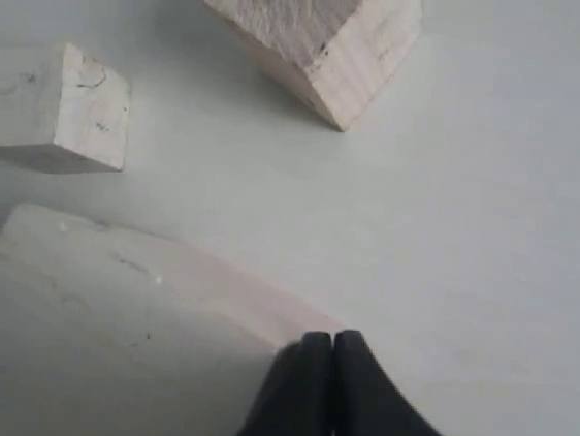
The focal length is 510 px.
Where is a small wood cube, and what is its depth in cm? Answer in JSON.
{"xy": [63, 103], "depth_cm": 19.0}
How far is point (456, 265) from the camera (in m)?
0.180
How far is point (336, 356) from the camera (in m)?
0.101
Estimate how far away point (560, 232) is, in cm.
17.2
